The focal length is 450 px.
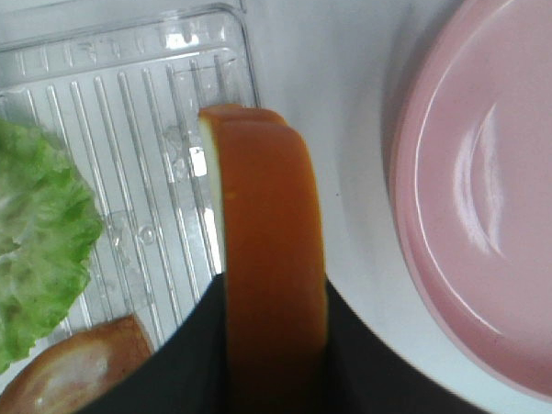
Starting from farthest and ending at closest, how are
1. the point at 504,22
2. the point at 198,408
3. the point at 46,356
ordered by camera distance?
the point at 46,356, the point at 504,22, the point at 198,408

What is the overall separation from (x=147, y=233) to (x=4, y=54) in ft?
0.335

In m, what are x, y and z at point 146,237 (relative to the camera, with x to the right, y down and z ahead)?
(-0.062, 0.015, 0.218)

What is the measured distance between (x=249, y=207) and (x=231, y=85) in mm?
136

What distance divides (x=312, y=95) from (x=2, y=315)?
16.4 cm

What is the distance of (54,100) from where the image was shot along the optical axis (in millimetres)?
204

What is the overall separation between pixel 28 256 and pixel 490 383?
0.232 meters

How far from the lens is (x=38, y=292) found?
20.6cm

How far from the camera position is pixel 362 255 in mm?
223

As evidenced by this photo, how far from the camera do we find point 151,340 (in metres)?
0.229

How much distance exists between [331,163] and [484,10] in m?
0.089

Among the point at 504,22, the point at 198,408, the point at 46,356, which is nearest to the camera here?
the point at 198,408

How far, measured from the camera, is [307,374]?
8.1 cm

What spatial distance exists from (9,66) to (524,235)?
0.249 meters

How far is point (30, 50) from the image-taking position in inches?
7.85

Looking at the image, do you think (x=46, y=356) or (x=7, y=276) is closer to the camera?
(x=7, y=276)

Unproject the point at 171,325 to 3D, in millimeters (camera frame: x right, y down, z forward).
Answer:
(-52, 59, 228)

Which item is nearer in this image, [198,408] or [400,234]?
[198,408]

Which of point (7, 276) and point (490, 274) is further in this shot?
point (490, 274)

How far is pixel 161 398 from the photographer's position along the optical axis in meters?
0.067

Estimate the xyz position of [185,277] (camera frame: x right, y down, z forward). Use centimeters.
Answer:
(-4.4, 3.5, 22.3)

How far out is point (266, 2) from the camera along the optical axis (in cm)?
19.8

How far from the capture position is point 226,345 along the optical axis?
3.39 inches
